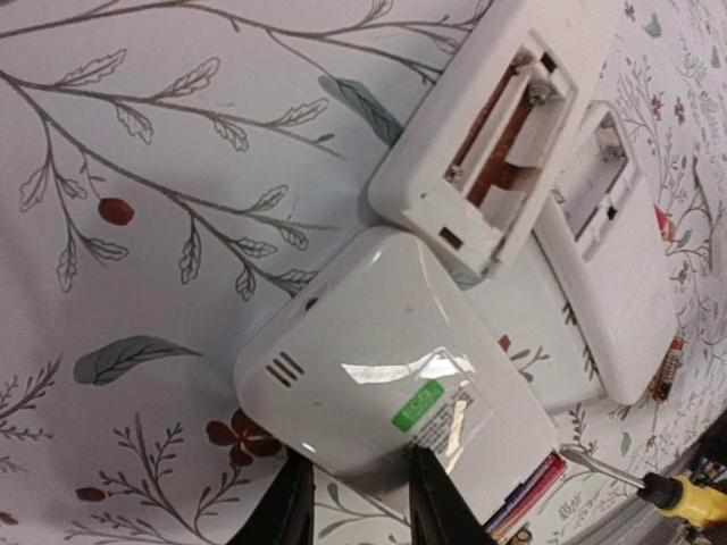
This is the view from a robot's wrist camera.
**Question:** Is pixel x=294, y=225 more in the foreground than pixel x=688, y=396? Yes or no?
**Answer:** Yes.

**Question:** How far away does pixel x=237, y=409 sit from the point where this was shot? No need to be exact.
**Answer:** About 9 cm.

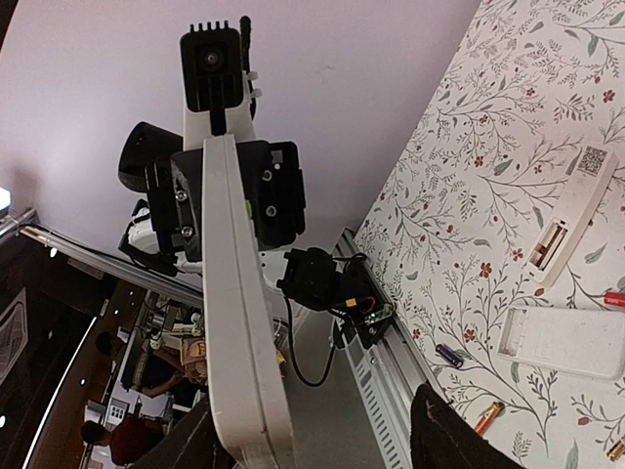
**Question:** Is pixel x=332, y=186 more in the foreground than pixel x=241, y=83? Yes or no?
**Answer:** No.

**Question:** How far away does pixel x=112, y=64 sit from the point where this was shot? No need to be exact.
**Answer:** About 52 cm.

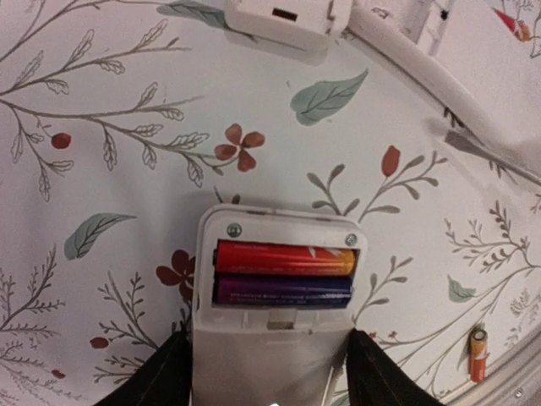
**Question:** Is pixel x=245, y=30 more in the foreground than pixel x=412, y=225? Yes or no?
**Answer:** Yes.

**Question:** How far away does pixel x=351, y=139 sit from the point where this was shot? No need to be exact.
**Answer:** About 9 cm.

